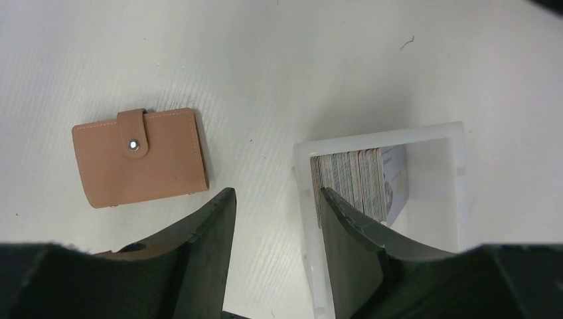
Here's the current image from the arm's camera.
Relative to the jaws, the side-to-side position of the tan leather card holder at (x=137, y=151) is 5in left.
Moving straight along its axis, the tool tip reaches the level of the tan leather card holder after 3in.
